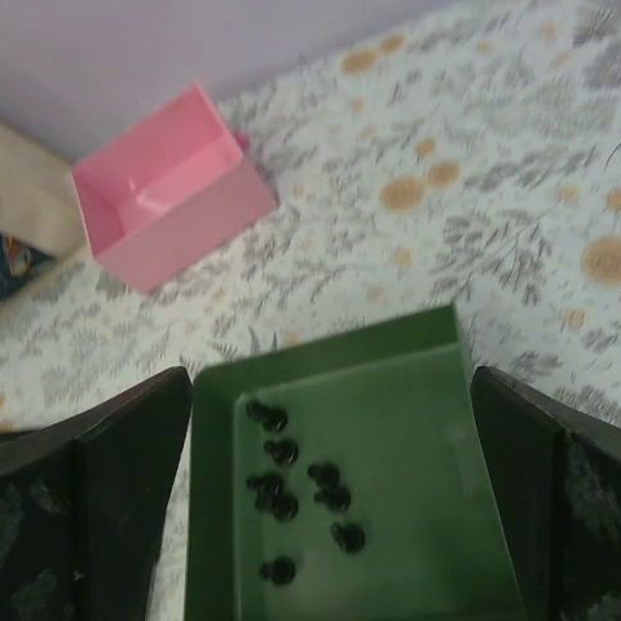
1. Cropping slivers off the image's upper edge, which object is lost sooner, the black pawn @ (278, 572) or the black chessman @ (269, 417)? Answer in JSON.
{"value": "the black chessman"}
2. Nudging the black chessman sideways with fingers on its left side in the camera's view: toward the gripper or away from the gripper? Answer in JSON.
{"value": "toward the gripper"}
